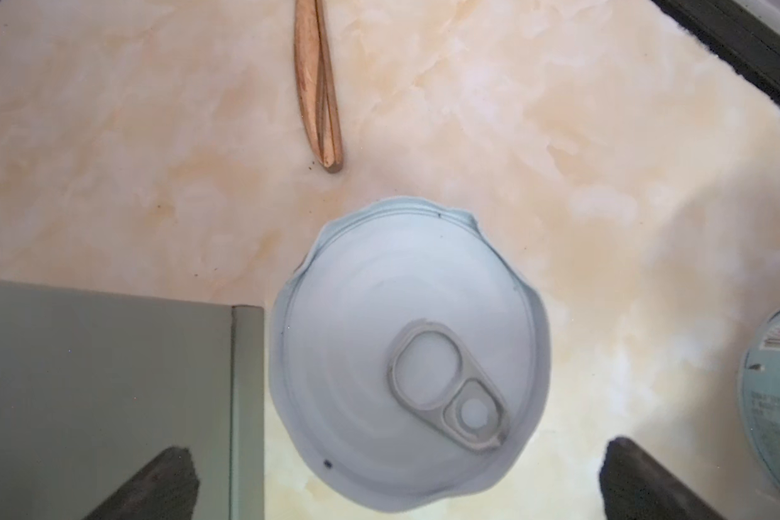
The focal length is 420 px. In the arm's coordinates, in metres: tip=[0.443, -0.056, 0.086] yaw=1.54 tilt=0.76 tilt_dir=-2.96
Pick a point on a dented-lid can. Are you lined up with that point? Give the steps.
Dented-lid can: at (408, 347)
Spot straight below the gripper: (402, 450)
Error right in the image: about 0.001 m
Error up in the image: about 0.024 m
Image right, in the arm's axes = (cos(yaw), sin(yaw)) = (cos(1.54), sin(1.54)) = (0.031, 1.000)
Image up, in the arm's axes = (-sin(yaw), cos(yaw)) = (-1.000, 0.031)
Move = error right * image right + error up * image up = 0.001 * (0.031, 1.000) + 0.024 * (-1.000, 0.031) = (-0.024, 0.002) m
New position = tip + move = (0.443, -0.056) + (-0.024, 0.002) = (0.419, -0.054) m
Distance to move = sqrt((-0.024)^2 + 0.002^2) = 0.024 m
Lined up (within 0.02 m)? 0.024 >= 0.02, so no
